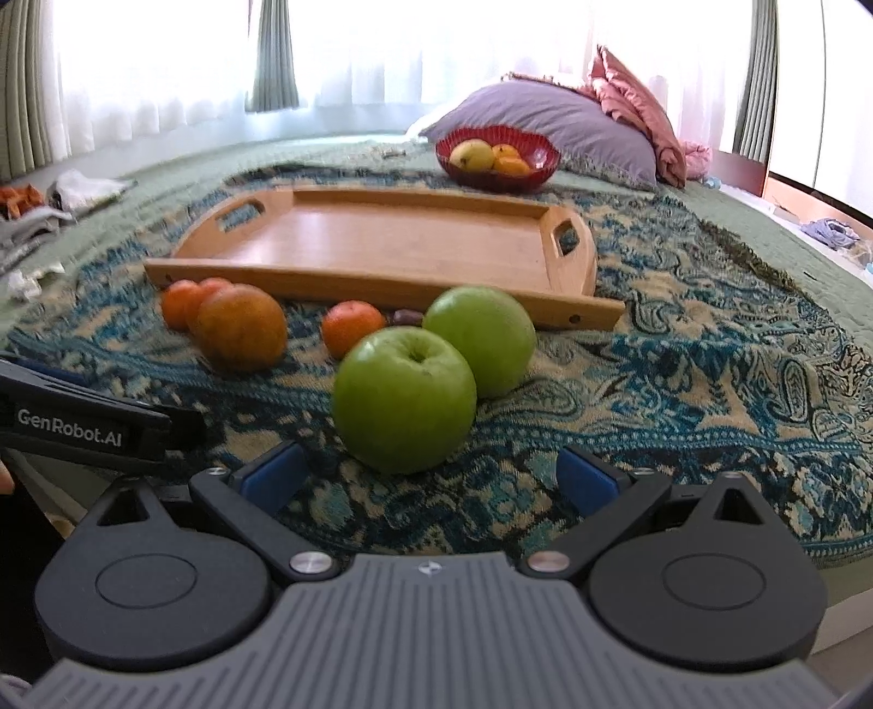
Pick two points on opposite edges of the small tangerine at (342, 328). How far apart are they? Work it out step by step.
Real span ~ 3.4 cm
Edges: (324, 343), (372, 306)
Span in pixels = sqrt((372 - 324)**2 + (343 - 306)**2) = 61 px
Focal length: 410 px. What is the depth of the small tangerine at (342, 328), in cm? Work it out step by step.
Depth = focal length * real span / span in pixels = 410 * 3.4 / 61 = 22.9 cm
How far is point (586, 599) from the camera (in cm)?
4.9
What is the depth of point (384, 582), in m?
0.052
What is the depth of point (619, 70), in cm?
95.8
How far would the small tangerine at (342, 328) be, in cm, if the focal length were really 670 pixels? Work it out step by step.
Depth = focal length * real span / span in pixels = 670 * 3.4 / 61 = 37.3 cm
